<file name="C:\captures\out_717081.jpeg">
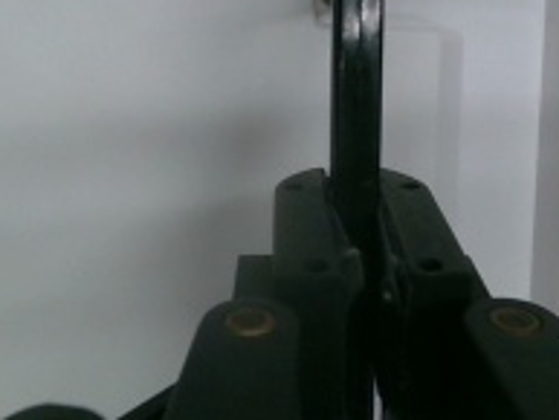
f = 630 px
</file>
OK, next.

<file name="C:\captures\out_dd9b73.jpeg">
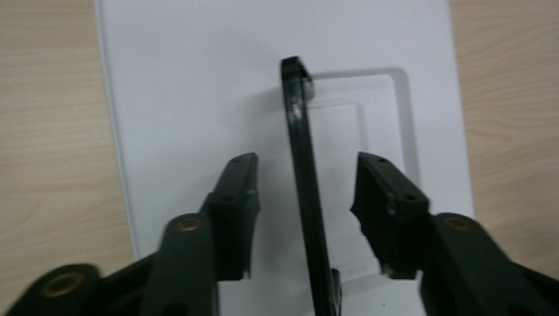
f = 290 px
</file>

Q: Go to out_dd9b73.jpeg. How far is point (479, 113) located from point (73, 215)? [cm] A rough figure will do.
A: 43 centimeters
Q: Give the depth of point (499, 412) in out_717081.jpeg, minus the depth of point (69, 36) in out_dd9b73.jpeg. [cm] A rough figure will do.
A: -17 centimeters
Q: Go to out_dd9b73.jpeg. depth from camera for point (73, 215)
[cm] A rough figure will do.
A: 24 centimeters
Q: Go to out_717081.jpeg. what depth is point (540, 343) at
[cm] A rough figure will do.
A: 7 centimeters
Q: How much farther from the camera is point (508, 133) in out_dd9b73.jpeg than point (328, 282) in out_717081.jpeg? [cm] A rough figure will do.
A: 27 centimeters
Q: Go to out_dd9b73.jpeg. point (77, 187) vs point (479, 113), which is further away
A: point (479, 113)
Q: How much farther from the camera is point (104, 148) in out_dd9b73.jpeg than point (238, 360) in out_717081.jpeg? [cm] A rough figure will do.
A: 17 centimeters
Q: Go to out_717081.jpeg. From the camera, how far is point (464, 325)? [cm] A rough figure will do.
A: 7 centimeters
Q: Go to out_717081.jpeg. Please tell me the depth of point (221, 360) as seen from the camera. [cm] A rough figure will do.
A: 7 centimeters
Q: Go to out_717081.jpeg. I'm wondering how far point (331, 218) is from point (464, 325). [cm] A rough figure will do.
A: 3 centimeters
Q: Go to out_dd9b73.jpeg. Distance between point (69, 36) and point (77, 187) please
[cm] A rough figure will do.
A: 13 centimeters
